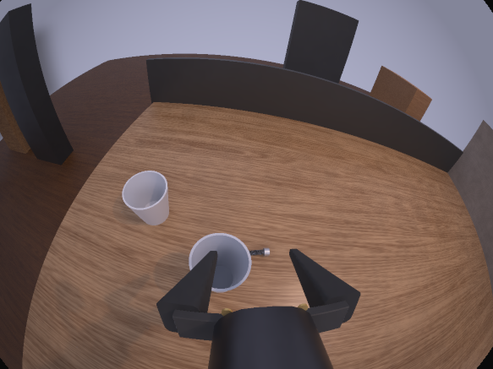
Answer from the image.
How much approach distance remains between the fingertips and the cup at [227, 262]?
Answer: about 11.7 cm
How much approach distance remains between the fingertips and the cup at [147, 195]?
Answer: about 19.9 cm
How much approach distance remains between the fingertips and the bolt?
Answer: about 15.2 cm
How much approach distance remains between the fingertips and the spot at pixel [270, 214]?
Answer: about 22.5 cm
How much approach distance remains between the fingertips and the spot at pixel [172, 234]?
Answer: about 16.9 cm
